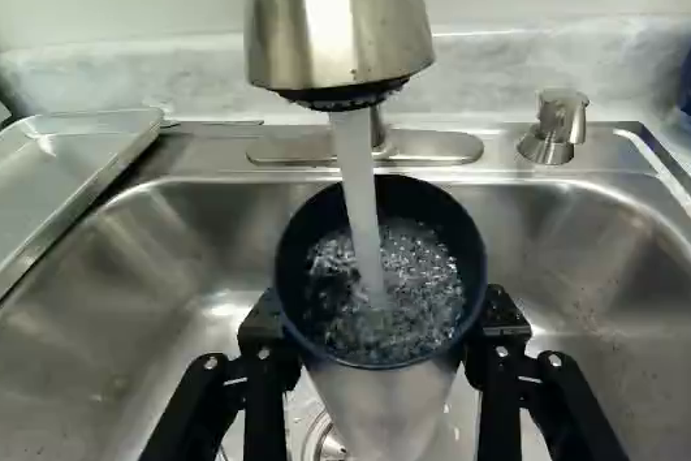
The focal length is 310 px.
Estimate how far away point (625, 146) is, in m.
0.321
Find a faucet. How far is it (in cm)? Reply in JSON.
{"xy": [552, 138], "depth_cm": 30.0}
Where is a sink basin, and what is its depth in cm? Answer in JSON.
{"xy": [623, 283], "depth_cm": 28.5}
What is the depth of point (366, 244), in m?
0.121
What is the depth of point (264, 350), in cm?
12.0
